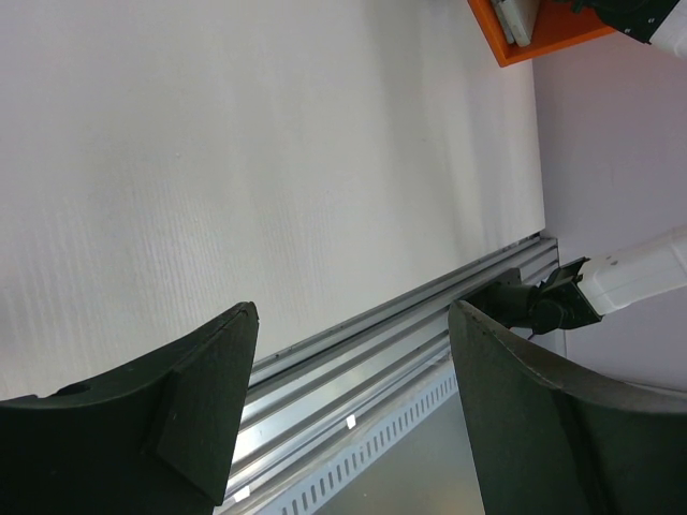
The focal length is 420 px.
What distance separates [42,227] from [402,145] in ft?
1.16

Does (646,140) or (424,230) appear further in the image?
(646,140)

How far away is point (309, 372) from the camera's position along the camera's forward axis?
38.3 centimetres

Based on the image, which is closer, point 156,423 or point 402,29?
point 156,423

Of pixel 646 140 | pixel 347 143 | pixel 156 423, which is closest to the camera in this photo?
pixel 156 423

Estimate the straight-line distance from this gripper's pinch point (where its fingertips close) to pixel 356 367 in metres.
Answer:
0.29

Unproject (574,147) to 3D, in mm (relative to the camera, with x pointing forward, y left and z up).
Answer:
(776, -422, 207)

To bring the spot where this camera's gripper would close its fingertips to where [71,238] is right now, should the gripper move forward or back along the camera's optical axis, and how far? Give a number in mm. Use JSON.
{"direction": "forward", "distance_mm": 96}

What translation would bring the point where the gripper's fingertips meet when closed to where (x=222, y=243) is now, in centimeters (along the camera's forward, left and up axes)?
(16.8, 9.6, 3.1)

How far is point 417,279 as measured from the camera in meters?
0.50

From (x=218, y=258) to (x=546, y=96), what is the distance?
730 millimetres

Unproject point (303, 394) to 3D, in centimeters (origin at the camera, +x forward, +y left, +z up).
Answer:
(37.8, 4.1, -12.3)

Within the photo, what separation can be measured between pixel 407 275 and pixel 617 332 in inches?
22.69

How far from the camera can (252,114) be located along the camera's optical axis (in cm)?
33.4

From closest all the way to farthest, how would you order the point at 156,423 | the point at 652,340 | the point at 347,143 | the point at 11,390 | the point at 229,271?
1. the point at 156,423
2. the point at 11,390
3. the point at 229,271
4. the point at 347,143
5. the point at 652,340

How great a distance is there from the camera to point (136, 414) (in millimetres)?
69

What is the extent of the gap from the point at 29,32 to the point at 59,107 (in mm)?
40

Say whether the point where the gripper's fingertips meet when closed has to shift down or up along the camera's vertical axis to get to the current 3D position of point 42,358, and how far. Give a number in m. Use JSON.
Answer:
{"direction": "down", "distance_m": 0.038}

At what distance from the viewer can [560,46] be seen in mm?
601

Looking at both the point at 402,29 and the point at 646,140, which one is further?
the point at 646,140

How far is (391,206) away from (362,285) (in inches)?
3.82

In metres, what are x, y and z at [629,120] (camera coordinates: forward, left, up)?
(0.710, -0.481, 0.236)

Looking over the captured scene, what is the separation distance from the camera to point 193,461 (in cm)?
9.2

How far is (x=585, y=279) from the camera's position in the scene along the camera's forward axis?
502 millimetres

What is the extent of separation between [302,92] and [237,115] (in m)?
0.07

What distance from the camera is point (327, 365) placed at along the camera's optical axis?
400 mm

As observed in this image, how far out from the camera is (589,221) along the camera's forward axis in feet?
2.61
